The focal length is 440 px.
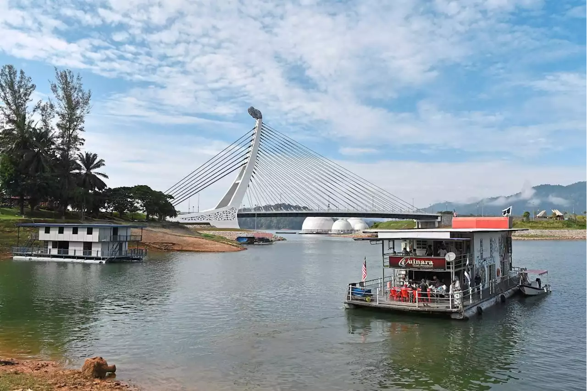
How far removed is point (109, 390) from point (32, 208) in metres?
74.3

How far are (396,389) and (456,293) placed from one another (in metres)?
11.4

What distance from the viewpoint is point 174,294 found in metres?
35.8

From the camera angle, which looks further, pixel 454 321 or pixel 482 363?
pixel 454 321

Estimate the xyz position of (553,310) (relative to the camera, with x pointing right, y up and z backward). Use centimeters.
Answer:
(1749, -775, -2973)

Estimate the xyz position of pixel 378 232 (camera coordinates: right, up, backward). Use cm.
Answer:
(560, -243, -2911)

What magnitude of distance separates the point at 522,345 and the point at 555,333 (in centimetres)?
386

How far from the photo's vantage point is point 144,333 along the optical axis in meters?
23.4

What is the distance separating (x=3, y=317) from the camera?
85.9 feet

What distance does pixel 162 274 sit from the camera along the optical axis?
4847 centimetres

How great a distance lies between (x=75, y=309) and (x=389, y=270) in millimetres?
31991

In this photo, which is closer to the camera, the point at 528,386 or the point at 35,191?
the point at 528,386

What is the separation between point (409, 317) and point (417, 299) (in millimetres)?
1312

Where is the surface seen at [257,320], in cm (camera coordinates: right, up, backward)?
(-215, -754, -2678)

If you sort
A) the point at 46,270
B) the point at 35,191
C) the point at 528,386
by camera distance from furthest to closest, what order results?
1. the point at 35,191
2. the point at 46,270
3. the point at 528,386

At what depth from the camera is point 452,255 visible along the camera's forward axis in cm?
2603

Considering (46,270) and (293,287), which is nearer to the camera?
(293,287)

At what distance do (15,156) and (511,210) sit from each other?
7487cm

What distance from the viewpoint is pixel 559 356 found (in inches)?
789

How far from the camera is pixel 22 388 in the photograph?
1355cm

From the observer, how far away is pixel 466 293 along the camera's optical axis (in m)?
28.4

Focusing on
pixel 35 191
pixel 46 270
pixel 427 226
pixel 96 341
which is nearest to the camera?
pixel 96 341

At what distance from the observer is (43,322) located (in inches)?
981
